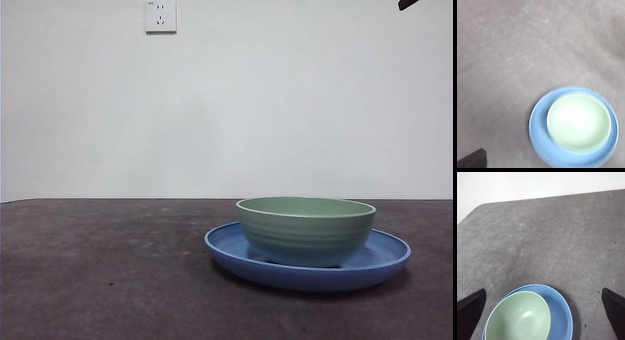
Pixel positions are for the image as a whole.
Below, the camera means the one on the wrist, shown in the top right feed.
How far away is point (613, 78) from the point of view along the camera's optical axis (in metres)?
0.626

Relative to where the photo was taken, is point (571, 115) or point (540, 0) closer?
point (571, 115)

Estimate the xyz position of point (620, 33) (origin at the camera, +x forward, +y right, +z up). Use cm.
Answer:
(70.7, 23.4, 14.9)

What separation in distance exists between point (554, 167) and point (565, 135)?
0.229ft

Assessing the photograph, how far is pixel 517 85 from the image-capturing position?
2.016ft

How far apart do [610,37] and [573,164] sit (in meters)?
0.386

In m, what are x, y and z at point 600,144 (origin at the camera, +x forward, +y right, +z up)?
(0.493, 0.122, -0.125)

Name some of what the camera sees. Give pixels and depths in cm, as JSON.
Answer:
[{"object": "bowl", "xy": [578, 121], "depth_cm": 55.1}]

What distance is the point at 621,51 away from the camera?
2.205 ft

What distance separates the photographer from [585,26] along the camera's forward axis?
2.355ft

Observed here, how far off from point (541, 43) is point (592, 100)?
0.236 metres

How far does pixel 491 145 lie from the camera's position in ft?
1.767

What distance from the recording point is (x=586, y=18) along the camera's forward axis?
0.736m

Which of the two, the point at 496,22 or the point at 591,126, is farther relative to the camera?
the point at 496,22

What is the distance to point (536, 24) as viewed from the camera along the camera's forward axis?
71.8 centimetres

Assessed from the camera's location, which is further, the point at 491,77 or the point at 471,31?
the point at 471,31

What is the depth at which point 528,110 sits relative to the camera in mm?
580

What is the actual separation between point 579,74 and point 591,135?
0.575ft
